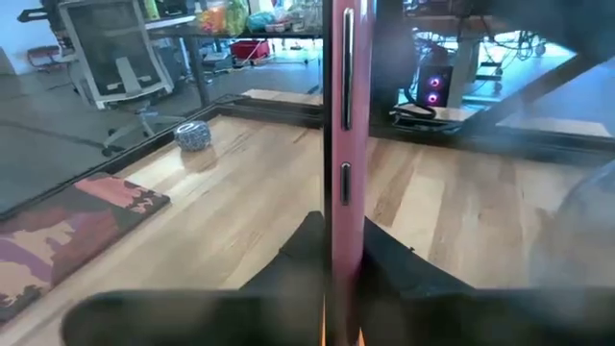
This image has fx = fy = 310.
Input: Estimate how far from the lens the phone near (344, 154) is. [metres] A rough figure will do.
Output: 0.07m
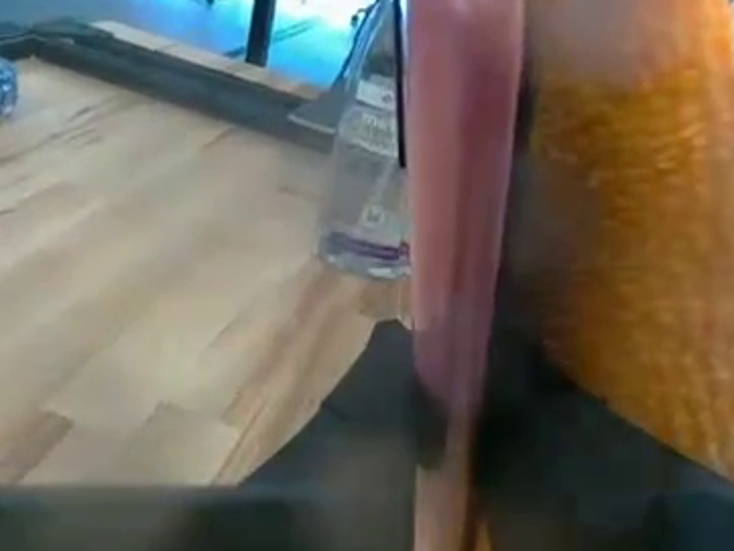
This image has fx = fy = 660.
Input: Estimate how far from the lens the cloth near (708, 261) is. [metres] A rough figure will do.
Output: 0.09m
